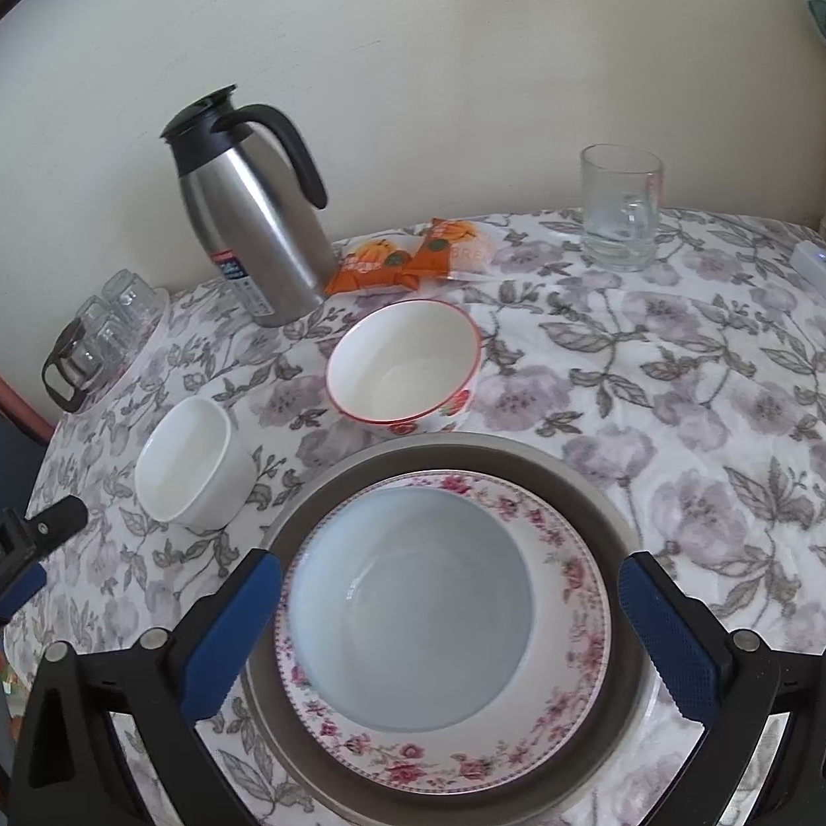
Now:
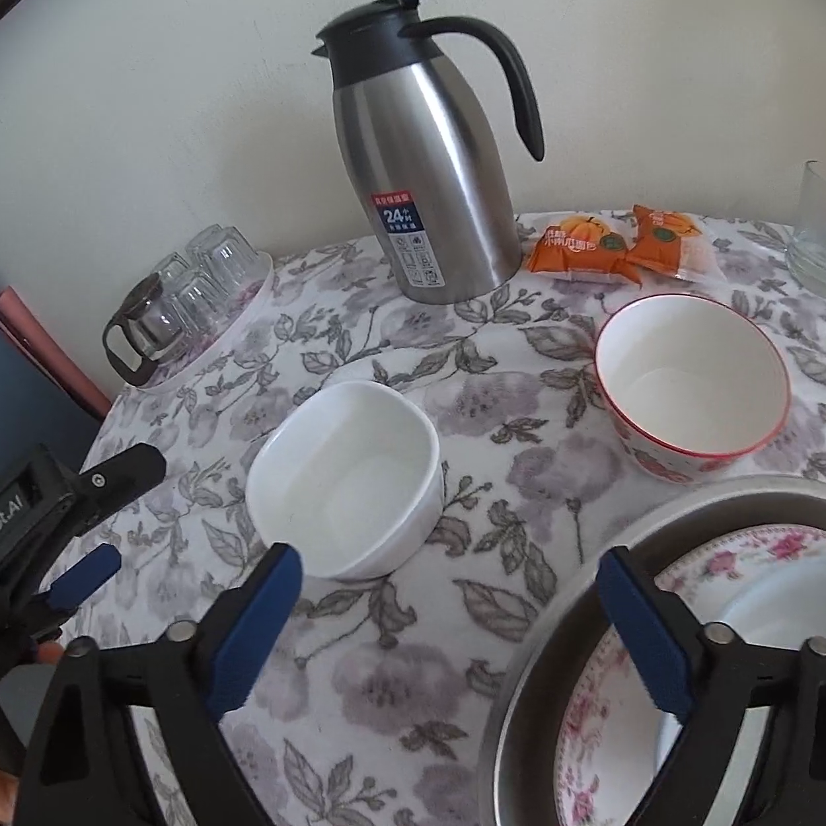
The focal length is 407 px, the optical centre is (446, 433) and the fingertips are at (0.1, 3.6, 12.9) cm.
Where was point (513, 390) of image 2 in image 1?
[305, 390]
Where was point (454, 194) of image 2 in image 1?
[269, 245]
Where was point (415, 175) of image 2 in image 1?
[239, 235]
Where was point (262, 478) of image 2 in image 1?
[143, 474]
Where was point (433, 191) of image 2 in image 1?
[253, 246]
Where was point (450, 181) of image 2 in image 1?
[265, 235]
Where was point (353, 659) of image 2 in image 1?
[205, 587]
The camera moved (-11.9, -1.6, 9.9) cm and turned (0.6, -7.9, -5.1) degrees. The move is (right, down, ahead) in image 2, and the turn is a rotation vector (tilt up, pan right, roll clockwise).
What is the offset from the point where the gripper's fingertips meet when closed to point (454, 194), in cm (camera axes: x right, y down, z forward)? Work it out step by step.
Same point in image 1: (269, 245)
Lens distortion: too large to triangulate
Depth ≈ 27.0 cm
Right of the camera ≈ 0.7 cm
Down from the camera ≈ -18.1 cm
Offset = (right, down, depth) - fingertips = (0.7, -18.1, 27.0) - (0.1, 3.6, 12.9) = (0.6, -21.7, 14.1) cm
If I closed now, would that point be between the fingertips? no
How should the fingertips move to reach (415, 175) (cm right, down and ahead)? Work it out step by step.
Same point in image 1: (239, 235)
Lens distortion: too large to triangulate
Depth ≈ 25.5 cm
Right of the camera ≈ -2.3 cm
Down from the camera ≈ -19.0 cm
Offset = (right, down, depth) - fingertips = (-2.3, -19.0, 25.5) - (0.1, 3.6, 12.9) = (-2.4, -22.6, 12.6) cm
If I closed now, would that point be between the fingertips? no
